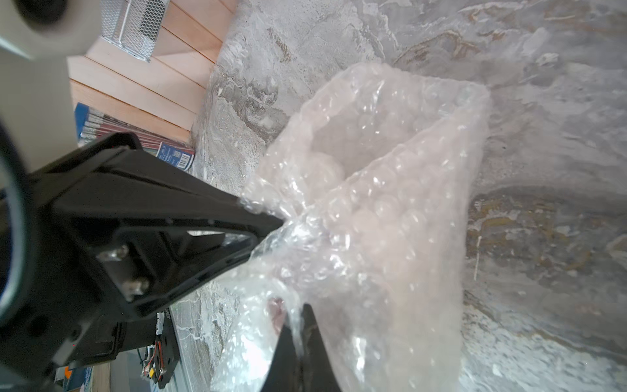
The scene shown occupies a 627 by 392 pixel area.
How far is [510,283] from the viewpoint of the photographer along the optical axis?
12.7 cm

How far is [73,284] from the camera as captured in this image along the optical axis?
82 mm

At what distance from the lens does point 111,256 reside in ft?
0.273

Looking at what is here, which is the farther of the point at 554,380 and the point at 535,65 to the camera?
the point at 535,65

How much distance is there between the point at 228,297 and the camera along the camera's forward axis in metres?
0.318

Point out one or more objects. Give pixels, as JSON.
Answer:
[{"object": "bubble wrap", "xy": [390, 189]}]

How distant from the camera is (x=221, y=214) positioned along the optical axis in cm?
9.0

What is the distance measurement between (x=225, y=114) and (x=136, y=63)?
24.2 cm

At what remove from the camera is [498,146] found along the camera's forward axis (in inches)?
5.65

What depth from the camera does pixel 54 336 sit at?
0.075m

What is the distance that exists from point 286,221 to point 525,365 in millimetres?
149

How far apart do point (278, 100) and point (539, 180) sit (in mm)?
293

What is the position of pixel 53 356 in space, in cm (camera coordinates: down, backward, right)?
(5.2, -7.5, -8.5)

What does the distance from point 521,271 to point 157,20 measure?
23.63 inches

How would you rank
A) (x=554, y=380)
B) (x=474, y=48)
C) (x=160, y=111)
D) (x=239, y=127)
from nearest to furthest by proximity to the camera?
(x=554, y=380) → (x=474, y=48) → (x=239, y=127) → (x=160, y=111)

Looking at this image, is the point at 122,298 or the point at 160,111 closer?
the point at 122,298

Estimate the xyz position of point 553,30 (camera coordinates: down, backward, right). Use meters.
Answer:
(-0.095, -0.137, 0.158)

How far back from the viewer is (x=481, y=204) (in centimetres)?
14.3
